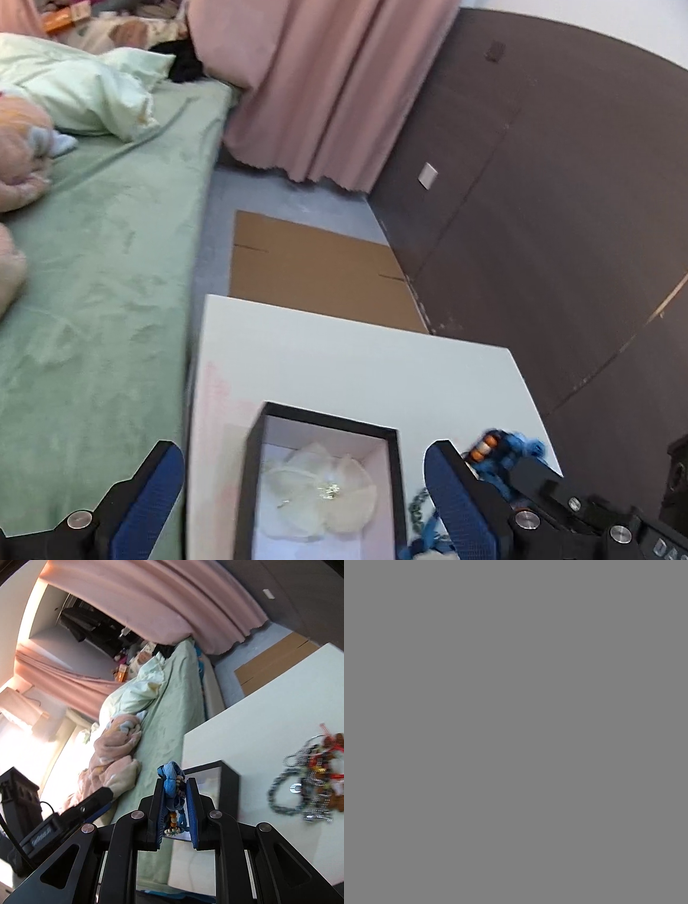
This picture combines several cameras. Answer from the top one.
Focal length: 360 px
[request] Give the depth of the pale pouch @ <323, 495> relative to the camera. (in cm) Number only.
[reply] 23.6
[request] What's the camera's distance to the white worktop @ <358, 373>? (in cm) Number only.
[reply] 35.8
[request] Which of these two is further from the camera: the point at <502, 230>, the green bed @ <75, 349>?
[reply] point at <502, 230>
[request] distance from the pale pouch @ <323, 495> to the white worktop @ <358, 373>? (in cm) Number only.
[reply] 14.1
